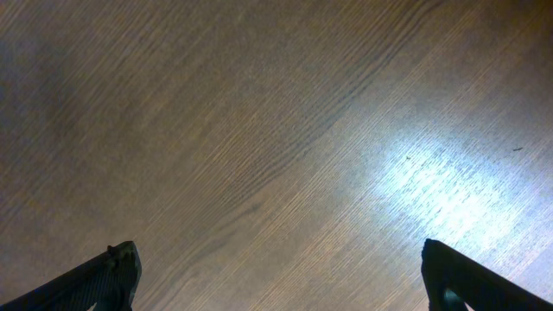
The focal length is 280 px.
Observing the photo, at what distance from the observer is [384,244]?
300 millimetres

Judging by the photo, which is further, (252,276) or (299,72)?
(252,276)

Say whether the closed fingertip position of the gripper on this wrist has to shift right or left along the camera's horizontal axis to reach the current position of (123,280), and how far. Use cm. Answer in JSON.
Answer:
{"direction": "left", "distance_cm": 4.6}

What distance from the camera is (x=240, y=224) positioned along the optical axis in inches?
11.20

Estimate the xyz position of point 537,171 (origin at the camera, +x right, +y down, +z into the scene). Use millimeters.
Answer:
(287, 19, 303)

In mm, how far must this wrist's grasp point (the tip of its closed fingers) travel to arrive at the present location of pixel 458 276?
54

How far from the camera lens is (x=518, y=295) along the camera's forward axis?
6.0 centimetres

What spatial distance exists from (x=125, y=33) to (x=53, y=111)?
98mm

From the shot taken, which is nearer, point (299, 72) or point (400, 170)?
point (299, 72)

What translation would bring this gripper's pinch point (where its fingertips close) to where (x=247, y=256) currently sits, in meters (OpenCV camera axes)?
(-0.027, 0.071, 0.195)

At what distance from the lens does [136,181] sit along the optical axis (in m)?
0.270

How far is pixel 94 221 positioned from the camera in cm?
27.3

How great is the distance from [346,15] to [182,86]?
16.8 cm

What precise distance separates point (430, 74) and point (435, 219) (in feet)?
0.502

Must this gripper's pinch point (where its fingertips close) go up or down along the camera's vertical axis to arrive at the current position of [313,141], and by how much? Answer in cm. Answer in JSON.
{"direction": "up", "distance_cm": 4.8}

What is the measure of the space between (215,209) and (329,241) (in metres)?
0.123

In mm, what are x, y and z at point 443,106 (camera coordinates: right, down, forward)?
(173, -49, 284)

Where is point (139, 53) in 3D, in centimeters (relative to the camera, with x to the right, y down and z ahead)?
(-12.3, -9.3, 25.5)

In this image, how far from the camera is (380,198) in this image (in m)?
0.292

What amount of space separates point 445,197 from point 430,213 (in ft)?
0.077

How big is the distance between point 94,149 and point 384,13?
30.5 cm

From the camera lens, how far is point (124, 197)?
27.2 cm

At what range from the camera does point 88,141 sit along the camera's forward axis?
262 mm

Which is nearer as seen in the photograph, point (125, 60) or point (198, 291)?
point (125, 60)

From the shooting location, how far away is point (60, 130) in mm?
258
